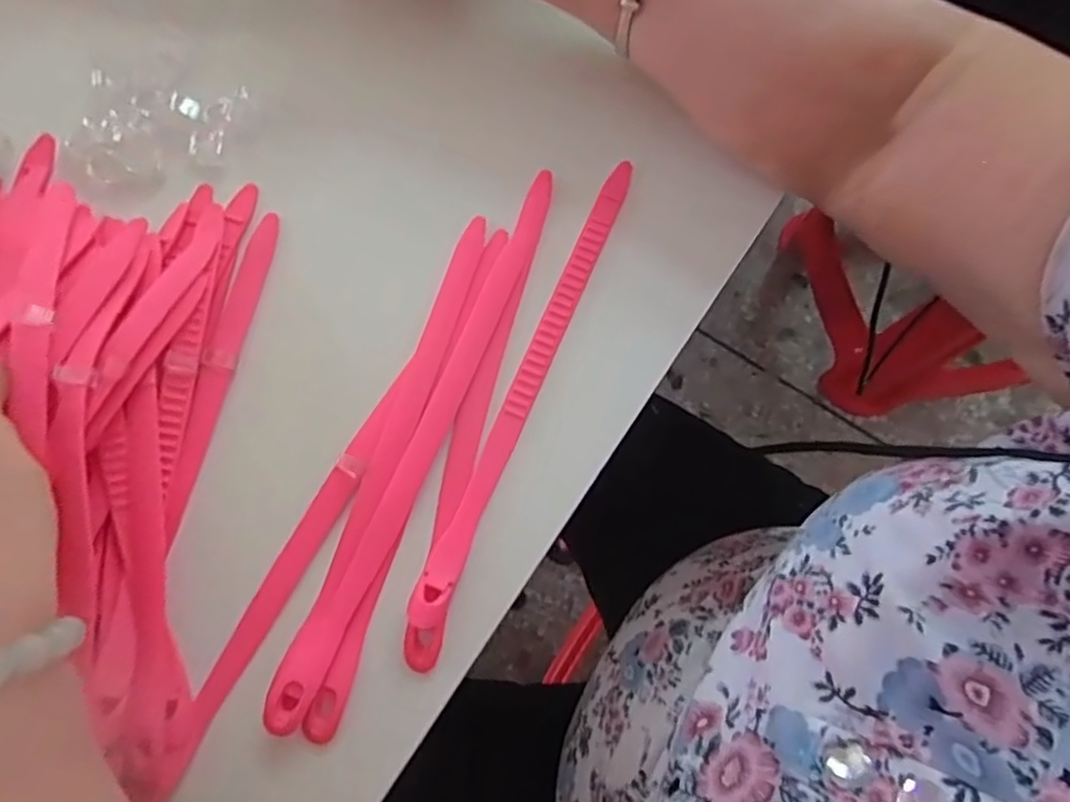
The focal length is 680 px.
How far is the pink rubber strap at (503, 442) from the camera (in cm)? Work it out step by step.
Endpoints: (616, 166), (409, 668)
Actual size ≈ 23.4 cm
Size in the image = √((616 - 409)² + (668 - 166)²) = 543 px
Distance from the camera = focal length × actual size / size in the image = 680 × 23.4 / 543 = 29.3 cm
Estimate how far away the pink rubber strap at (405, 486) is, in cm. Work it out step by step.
Endpoints: (552, 188), (269, 731)
Actual size ≈ 26.3 cm
Size in the image = √((552 - 269)² + (731 - 188)²) = 612 px
Distance from the camera = focal length × actual size / size in the image = 680 × 26.3 / 612 = 29.2 cm
